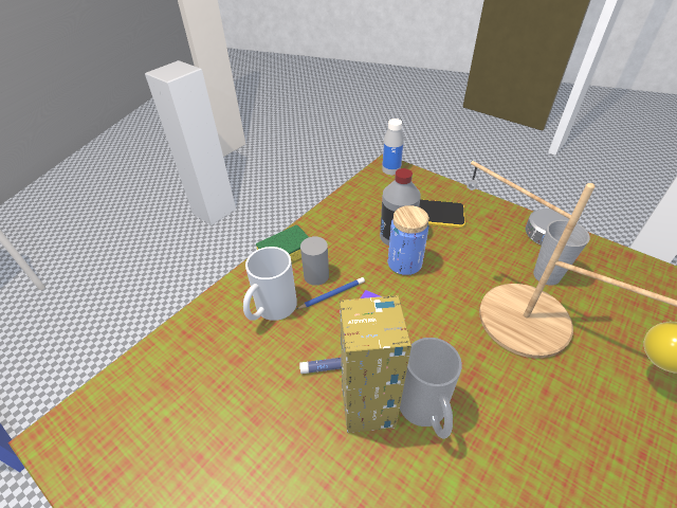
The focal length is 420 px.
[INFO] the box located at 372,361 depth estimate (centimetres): 44
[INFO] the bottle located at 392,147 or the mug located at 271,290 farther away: bottle
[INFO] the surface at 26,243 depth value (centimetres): 212
